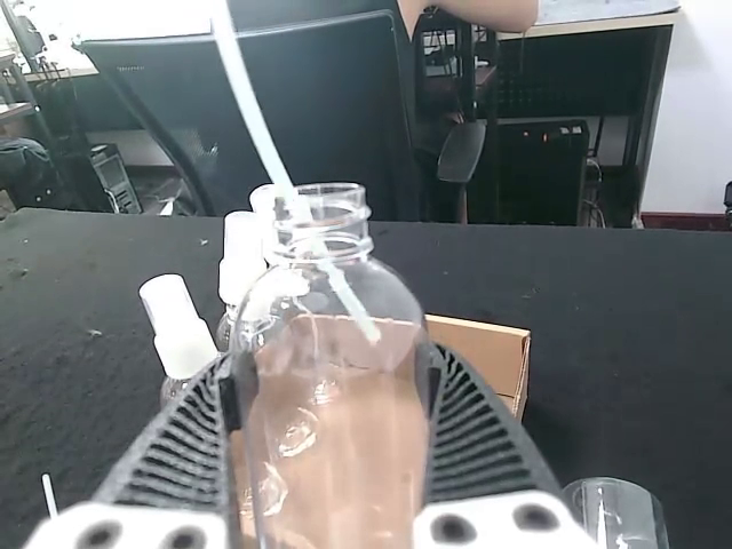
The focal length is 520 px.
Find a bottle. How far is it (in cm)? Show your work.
Position in the image: (336, 388)
Edge pixels: (255, 367), (420, 364)
Span in the image = √((420 - 255)² + (367 - 364)²) = 165 px
Actual span ≈ 3.6 cm
Depth = focal length × actual span / span in the image = 520 × 3.6 / 165 = 11.3 cm
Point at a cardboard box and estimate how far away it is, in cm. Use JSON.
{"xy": [496, 349], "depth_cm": 29.4}
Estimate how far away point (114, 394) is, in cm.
35.5
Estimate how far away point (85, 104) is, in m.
1.91
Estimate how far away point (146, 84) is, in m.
0.79
